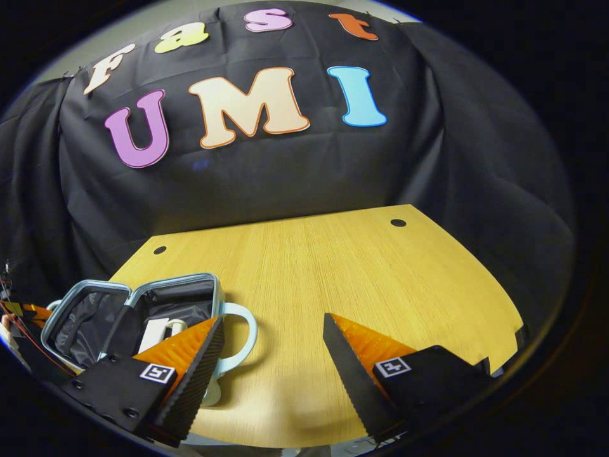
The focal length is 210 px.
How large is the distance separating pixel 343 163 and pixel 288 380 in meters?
0.71

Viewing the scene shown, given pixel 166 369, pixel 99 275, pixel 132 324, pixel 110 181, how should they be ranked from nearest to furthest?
pixel 166 369, pixel 132 324, pixel 110 181, pixel 99 275

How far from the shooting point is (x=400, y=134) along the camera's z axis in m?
0.65

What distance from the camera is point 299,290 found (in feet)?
1.41

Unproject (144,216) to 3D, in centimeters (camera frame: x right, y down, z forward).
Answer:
(-64.4, -6.7, 63.4)

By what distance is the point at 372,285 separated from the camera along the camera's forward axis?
1.416ft

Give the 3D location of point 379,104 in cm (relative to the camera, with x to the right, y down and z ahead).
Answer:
(30.1, -51.6, 58.0)

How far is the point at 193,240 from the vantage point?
0.67 metres

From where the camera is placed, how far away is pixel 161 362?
63 millimetres

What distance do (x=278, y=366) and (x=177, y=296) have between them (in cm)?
28.3

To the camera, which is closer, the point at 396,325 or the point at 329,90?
the point at 396,325

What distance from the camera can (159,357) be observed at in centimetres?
6.8

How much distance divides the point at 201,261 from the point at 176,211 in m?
0.28

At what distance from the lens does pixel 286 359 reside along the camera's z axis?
10.76 inches

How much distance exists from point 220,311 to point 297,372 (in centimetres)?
18.6

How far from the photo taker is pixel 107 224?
595mm

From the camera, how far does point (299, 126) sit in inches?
23.37

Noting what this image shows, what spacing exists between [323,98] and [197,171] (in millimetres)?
524

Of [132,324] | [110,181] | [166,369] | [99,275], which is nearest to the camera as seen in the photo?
[166,369]

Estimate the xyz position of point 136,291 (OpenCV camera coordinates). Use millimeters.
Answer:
(-378, 164, 320)

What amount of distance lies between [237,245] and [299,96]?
2.001 ft

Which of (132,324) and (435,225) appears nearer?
(132,324)
